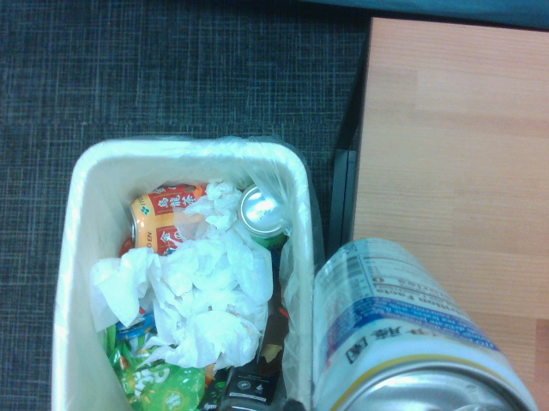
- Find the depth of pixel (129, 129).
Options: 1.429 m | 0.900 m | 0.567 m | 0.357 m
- 0.900 m
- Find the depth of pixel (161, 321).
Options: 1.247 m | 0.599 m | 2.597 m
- 0.599 m
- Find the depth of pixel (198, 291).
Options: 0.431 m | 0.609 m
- 0.609 m
